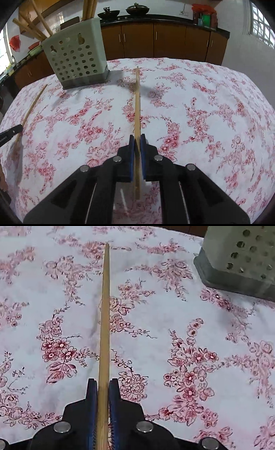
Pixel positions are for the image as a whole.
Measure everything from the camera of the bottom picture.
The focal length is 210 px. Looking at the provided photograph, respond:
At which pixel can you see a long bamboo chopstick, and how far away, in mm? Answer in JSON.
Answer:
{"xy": [105, 323], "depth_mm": 152}

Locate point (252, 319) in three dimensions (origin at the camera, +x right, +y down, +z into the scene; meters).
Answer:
(0.128, -0.019, 0.209)

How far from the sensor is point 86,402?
94 mm

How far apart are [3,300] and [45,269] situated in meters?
0.06

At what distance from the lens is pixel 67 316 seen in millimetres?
160

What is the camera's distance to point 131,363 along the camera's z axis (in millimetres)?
148

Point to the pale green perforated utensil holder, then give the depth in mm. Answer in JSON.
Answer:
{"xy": [265, 246], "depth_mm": 180}

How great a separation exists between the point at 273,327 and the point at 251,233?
108 mm

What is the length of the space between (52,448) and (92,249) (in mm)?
218

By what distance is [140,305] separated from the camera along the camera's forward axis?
184mm

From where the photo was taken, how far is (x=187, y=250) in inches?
10.48

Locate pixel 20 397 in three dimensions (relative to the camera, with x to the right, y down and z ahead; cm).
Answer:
(-7.2, 3.8, 11.5)

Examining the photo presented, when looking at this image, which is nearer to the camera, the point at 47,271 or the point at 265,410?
the point at 265,410

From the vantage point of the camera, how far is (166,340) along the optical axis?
166mm

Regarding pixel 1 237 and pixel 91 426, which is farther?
pixel 1 237

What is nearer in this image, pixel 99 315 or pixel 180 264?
pixel 99 315

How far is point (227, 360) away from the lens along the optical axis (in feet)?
0.55

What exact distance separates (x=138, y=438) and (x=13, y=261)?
217 mm

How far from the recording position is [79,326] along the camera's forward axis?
0.515 feet
